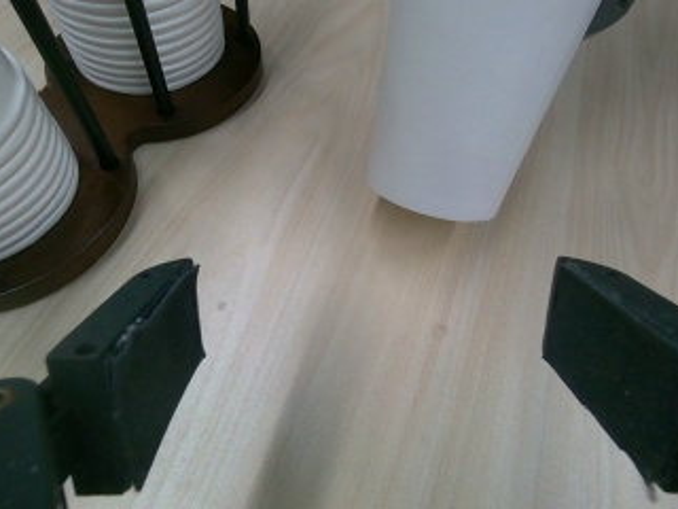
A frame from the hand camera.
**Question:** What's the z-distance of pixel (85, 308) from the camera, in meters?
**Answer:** 0.171

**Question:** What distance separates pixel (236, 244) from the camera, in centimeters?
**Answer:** 19.1

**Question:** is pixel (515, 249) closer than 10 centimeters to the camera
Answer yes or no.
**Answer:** No.

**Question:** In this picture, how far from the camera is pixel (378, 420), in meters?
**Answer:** 0.159

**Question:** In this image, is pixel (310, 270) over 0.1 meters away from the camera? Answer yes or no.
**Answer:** Yes.

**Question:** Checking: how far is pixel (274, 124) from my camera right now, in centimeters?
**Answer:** 22.9

